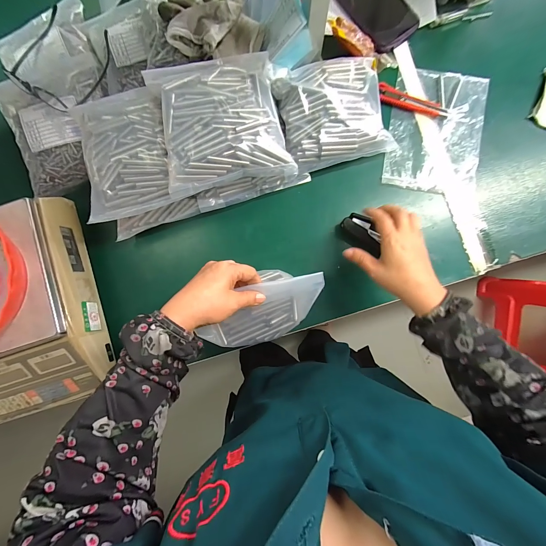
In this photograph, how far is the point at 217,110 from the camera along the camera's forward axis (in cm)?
37.2

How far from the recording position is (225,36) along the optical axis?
421 mm

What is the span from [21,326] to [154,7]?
20.76 inches

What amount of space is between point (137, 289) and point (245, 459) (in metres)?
0.374

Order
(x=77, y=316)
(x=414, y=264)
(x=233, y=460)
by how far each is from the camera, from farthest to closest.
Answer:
1. (x=77, y=316)
2. (x=414, y=264)
3. (x=233, y=460)

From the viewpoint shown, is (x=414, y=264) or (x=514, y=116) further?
(x=514, y=116)

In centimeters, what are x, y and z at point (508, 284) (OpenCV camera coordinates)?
(89.0, 4.4, 101.2)

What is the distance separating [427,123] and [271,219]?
0.301 m

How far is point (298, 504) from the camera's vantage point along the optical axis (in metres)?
0.148

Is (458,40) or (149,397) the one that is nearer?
(149,397)

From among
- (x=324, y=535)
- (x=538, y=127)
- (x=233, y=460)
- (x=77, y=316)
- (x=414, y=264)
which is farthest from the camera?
(x=538, y=127)

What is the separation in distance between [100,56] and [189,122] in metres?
0.294

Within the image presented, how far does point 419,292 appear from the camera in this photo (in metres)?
0.302

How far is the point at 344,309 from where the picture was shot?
1.448 feet

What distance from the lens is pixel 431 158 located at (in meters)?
0.445

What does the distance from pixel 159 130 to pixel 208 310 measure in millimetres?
292

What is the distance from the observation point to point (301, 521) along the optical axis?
14.2 cm

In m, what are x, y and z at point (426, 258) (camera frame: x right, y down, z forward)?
(0.190, -0.018, 0.332)

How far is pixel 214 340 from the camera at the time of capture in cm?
35.8

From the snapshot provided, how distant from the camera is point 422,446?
18.5cm

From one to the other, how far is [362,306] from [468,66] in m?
0.455

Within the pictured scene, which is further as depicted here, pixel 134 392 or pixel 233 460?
pixel 134 392

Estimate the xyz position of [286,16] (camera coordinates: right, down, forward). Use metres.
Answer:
(0.020, -0.375, 0.391)
